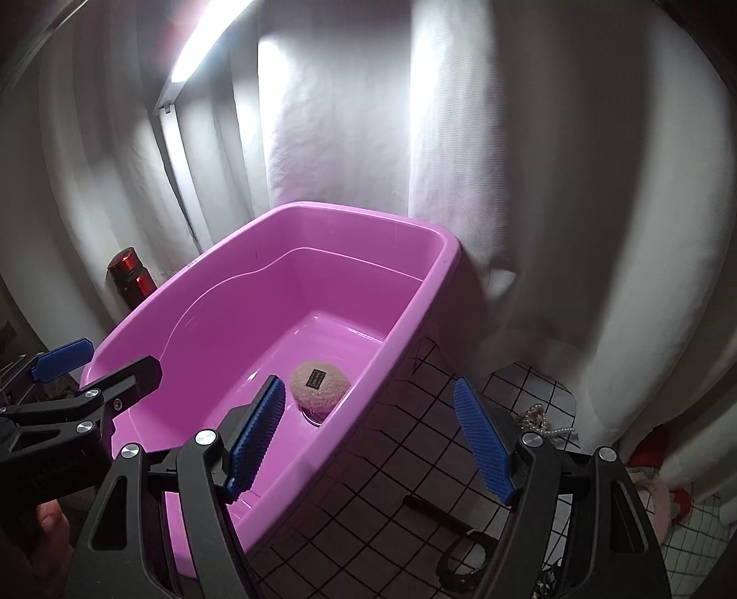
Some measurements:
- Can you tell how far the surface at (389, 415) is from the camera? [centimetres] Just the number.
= 33.5
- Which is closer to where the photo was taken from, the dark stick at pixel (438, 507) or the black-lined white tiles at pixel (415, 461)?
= dark stick
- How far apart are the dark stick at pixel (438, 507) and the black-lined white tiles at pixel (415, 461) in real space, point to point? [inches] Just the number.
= 2.5
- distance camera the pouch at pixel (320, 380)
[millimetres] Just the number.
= 324
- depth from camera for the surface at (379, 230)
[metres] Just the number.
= 0.315
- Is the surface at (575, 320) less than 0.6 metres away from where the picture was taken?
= Yes.
